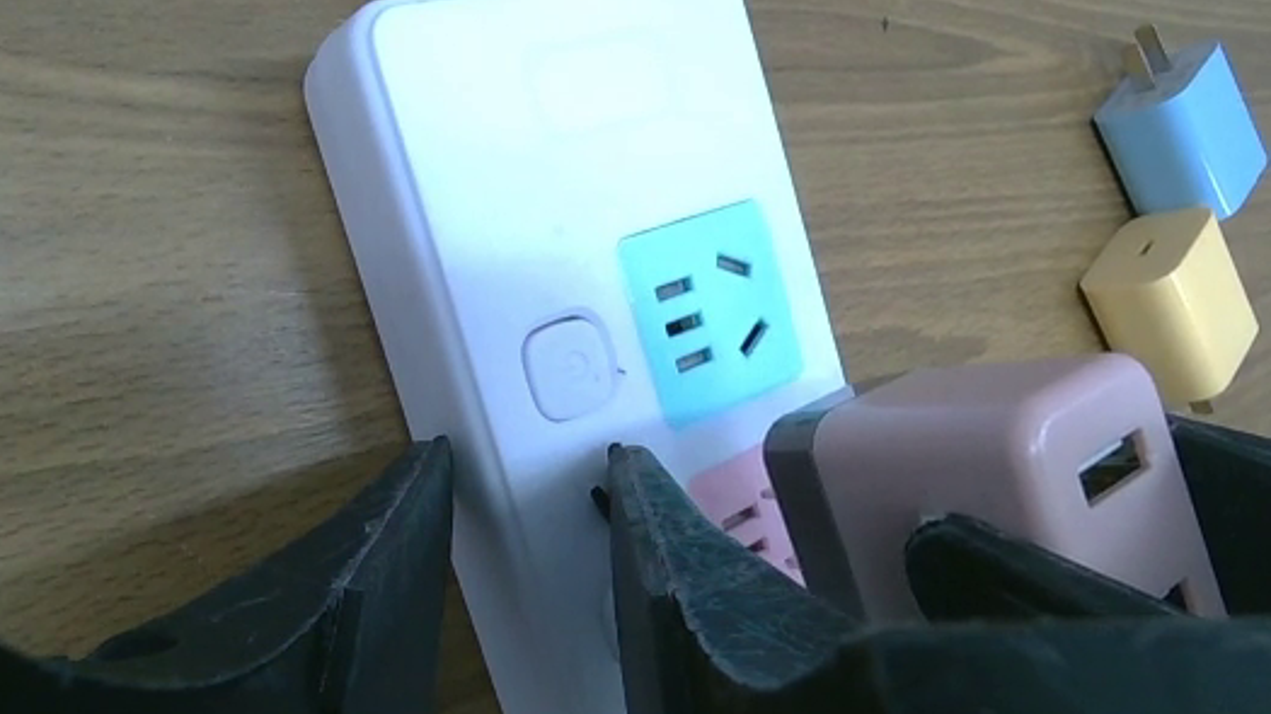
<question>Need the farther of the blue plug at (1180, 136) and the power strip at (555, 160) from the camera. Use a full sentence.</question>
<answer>Depth comparison of the blue plug at (1180, 136) and the power strip at (555, 160): the farther is the blue plug.</answer>
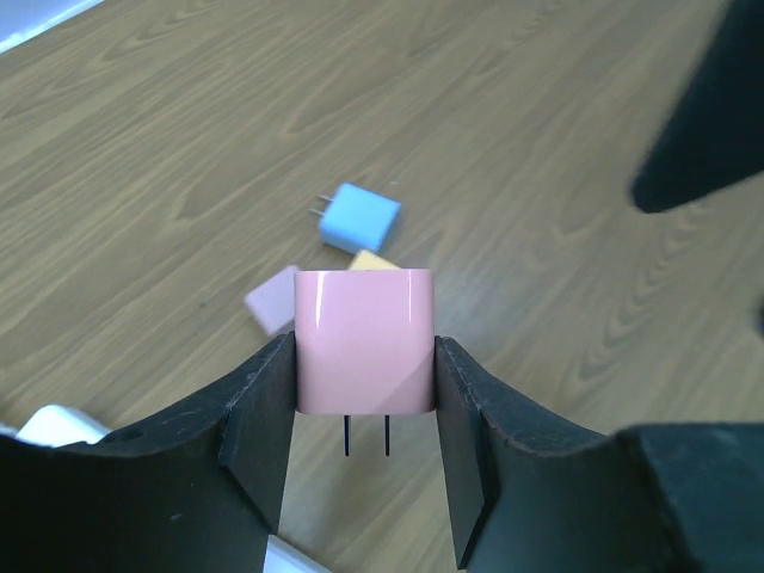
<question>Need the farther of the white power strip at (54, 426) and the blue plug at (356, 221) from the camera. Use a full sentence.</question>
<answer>Depth comparison of the white power strip at (54, 426) and the blue plug at (356, 221): the farther is the blue plug.</answer>
